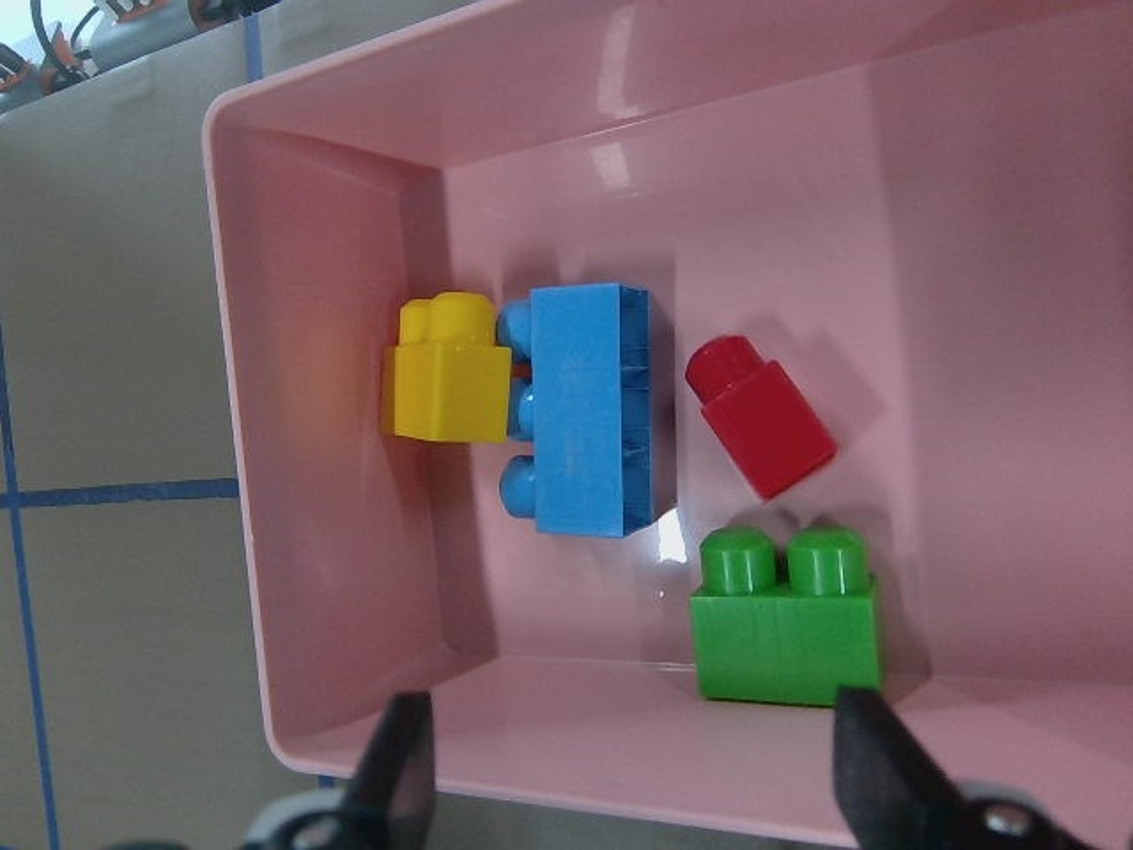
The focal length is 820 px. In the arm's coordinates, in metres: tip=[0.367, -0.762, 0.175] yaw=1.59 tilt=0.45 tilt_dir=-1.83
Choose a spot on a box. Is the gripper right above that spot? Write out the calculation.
Box: pixel (871, 186)
Going straight down, the gripper lands at: (777, 590)
Gap right in the picture ≈ 0.034 m
Gap up in the picture ≈ 0.141 m
Picture right, in the arm's axes = (cos(yaw), sin(yaw)) = (cos(1.59), sin(1.59)) = (-0.019, 1.000)
Picture up, in the arm's axes = (-sin(yaw), cos(yaw)) = (-1.000, -0.019)
Move = gap right × picture right + gap up × picture up = 0.034 × (-0.019, 1.000) + 0.141 × (-1.000, -0.019) = (-0.142, 0.031) m
Target = tip + move = (0.367, -0.762) + (-0.142, 0.031) = (0.225, -0.731) m
Distance to move = √((-0.142)² + 0.031²) = 0.145 m
Lined up (within 0.02 m)? 0.145 ≥ 0.02, so no
